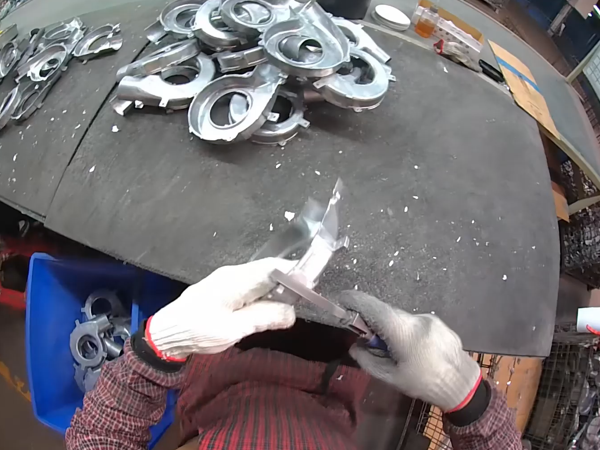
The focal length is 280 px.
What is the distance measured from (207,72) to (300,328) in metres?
0.556

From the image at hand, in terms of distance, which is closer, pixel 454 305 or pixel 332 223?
pixel 332 223

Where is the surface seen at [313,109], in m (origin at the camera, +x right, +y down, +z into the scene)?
(0.030, -0.231, 0.523)

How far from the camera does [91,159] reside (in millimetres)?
430

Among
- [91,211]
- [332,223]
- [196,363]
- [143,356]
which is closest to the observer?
[143,356]

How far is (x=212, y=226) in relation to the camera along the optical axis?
422 mm

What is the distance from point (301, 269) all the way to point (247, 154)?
0.284 meters

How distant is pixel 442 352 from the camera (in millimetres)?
232

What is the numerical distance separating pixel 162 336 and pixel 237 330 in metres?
0.075

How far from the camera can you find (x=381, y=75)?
0.448 meters

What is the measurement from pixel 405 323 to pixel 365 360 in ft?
0.203

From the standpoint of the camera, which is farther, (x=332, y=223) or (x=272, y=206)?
(x=272, y=206)

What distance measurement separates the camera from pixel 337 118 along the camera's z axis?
1.704 ft

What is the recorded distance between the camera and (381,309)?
248 mm

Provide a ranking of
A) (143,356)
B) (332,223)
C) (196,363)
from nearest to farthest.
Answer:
(143,356), (332,223), (196,363)

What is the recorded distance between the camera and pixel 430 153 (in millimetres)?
524

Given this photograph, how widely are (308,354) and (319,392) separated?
9.7 centimetres

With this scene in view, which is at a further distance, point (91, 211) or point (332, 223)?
point (91, 211)

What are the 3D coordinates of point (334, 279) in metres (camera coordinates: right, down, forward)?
(0.054, 0.084, 0.422)

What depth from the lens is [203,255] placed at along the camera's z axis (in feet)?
1.330

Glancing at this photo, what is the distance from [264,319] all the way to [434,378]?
0.183 m

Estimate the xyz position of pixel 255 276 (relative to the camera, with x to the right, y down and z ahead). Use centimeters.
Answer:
(-4.0, 4.7, 24.7)

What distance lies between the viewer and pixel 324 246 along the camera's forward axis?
27.1cm
